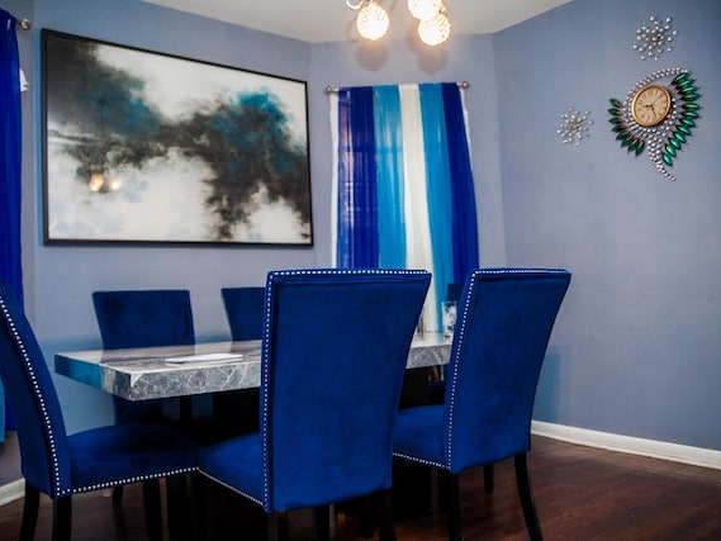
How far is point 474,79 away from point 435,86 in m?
0.29

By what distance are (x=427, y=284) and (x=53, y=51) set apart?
2709 millimetres

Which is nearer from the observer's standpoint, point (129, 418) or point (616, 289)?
point (129, 418)

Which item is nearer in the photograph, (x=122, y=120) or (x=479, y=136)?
(x=122, y=120)

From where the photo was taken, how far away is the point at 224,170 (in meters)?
3.69

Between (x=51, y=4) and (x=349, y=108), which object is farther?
(x=349, y=108)

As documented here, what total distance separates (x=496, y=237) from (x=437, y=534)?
7.70 ft

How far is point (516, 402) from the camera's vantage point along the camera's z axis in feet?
6.37

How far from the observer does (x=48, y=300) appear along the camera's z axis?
311 cm

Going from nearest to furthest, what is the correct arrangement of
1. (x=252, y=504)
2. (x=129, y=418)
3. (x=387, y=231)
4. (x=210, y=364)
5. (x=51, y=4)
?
(x=210, y=364), (x=252, y=504), (x=129, y=418), (x=51, y=4), (x=387, y=231)

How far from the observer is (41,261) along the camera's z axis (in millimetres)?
3095

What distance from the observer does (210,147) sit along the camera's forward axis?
144 inches

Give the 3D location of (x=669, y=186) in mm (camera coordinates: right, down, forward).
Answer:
(1636, -442, 3216)

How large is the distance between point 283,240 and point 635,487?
2.39 m

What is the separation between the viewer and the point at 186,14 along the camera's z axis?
3.68m

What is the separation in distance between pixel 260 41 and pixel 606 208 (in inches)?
95.3

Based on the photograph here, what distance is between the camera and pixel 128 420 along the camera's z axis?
2.50 meters

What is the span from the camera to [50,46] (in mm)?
3162

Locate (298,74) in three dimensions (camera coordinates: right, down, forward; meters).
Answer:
(-0.42, -1.33, 4.08)

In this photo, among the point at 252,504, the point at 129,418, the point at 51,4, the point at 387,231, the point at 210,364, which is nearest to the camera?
the point at 210,364

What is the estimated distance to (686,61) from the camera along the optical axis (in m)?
3.13

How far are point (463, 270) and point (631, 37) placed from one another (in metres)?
1.66

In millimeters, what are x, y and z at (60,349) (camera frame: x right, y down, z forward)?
(-1562, 409, 3118)
